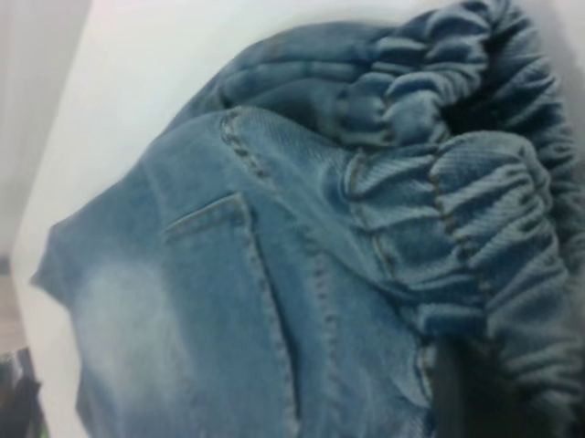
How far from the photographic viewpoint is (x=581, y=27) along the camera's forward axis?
0.15 metres

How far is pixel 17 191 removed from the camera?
72.1 centimetres

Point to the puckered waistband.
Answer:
(475,210)

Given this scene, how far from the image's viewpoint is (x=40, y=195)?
60.8 centimetres

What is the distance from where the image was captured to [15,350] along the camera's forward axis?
930 millimetres

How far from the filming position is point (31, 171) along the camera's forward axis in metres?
0.67

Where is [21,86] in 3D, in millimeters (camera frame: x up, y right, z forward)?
(125, -239, 504)

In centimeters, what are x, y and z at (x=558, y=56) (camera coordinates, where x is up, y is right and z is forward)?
(4.7, 7.5, 15.6)

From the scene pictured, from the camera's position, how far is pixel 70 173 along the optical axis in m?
0.51

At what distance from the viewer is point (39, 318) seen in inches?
28.39

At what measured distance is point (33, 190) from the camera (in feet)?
2.08
